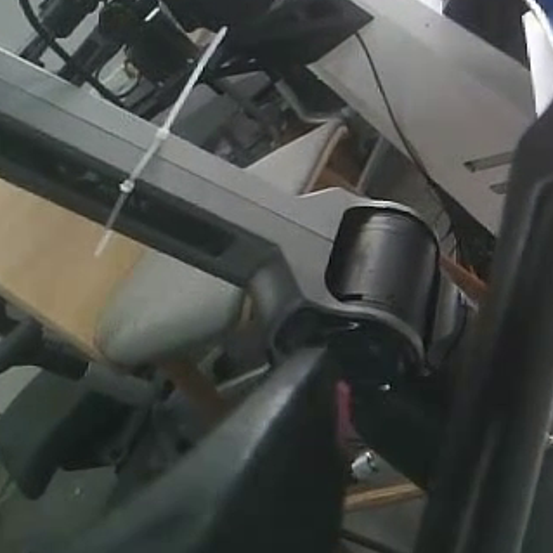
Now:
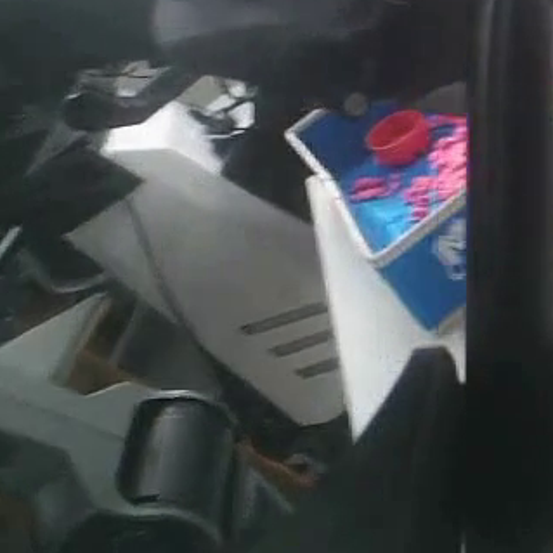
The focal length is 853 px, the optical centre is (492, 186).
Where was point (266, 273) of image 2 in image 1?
[486, 113]
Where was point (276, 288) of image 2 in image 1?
[496, 129]
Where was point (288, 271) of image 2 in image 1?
[508, 112]
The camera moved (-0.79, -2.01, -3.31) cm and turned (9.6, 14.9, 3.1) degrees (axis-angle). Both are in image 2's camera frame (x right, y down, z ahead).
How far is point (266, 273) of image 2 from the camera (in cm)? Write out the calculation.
Same point in image 1: (486, 113)
Lens distortion: small
Corrected for the turn = (486, 113) rotated by (-9.6, -14.9, -3.1) degrees = (258, 264)
Shift in y = 264 - 273 = -9 px, too small to triangulate
Depth by eye ~ 159.4 cm
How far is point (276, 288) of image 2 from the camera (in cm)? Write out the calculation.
Same point in image 1: (496, 129)
Lens distortion: small
Corrected for the turn = (496, 129) rotated by (-9.6, -14.9, -3.1) degrees = (269, 280)
Shift in y = 280 - 288 = -8 px, too small to triangulate
Depth by eye ~ 160.9 cm
